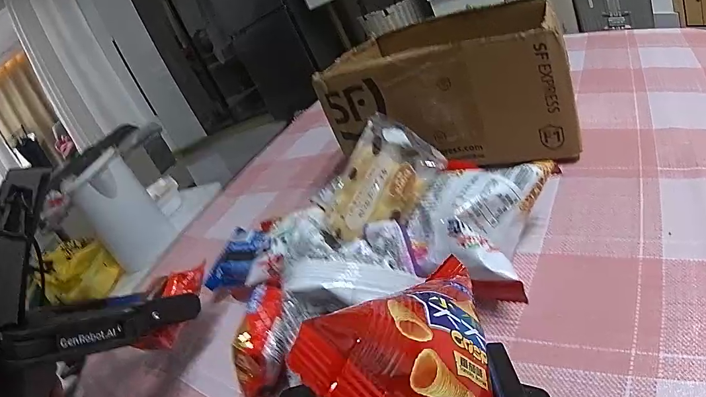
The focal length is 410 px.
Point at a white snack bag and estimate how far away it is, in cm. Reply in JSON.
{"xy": [472, 214], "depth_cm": 23.1}
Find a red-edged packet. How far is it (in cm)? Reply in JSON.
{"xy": [399, 366], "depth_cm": 8.5}
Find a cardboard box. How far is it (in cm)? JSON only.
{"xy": [480, 83], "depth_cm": 29.8}
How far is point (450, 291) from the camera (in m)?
0.11
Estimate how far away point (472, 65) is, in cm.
28.9
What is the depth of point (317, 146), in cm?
57.3
